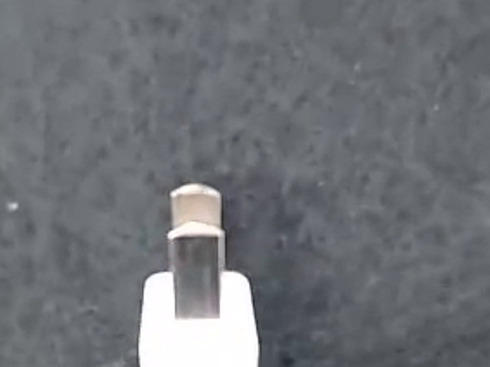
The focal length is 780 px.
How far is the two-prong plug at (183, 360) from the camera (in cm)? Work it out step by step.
Actual size ≈ 1.6 cm
Edge pixels: (139, 360), (258, 360)
Apparent size = 258 − 139 = 119 px
Depth = focal length × actual size / apparent size = 780 × 1.6 / 119 = 10.5 cm
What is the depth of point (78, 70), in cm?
10.2
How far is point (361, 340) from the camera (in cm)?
11.5
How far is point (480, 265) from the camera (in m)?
0.111
